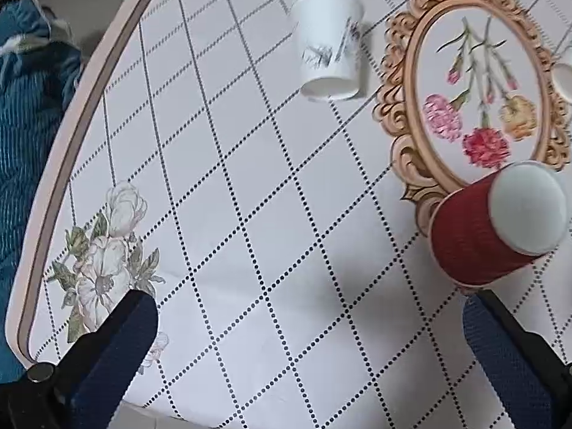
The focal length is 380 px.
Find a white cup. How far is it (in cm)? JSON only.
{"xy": [324, 16], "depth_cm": 30.7}
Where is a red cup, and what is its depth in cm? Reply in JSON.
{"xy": [494, 226], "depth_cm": 20.3}
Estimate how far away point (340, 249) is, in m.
0.308
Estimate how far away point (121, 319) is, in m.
0.088
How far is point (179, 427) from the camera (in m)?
0.886
